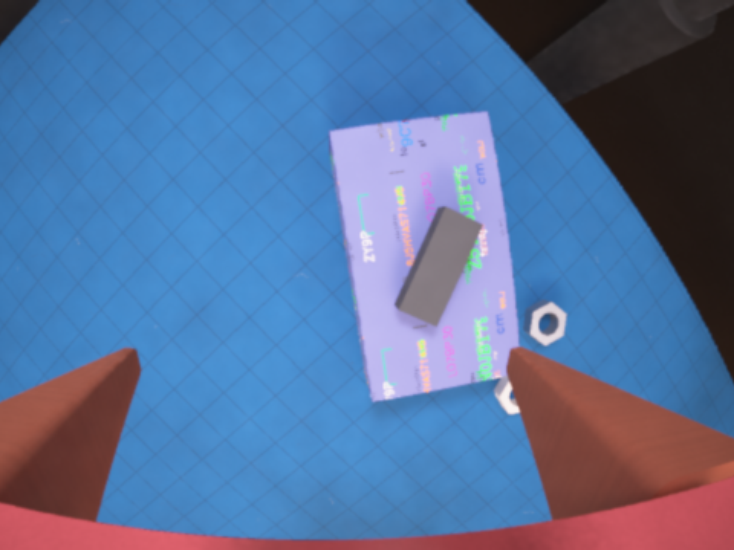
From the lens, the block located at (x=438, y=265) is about 11.8 inches away.
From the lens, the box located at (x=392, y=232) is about 12.5 inches away.
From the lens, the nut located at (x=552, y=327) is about 15.8 inches away.
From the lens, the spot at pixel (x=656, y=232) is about 38.9 inches away.
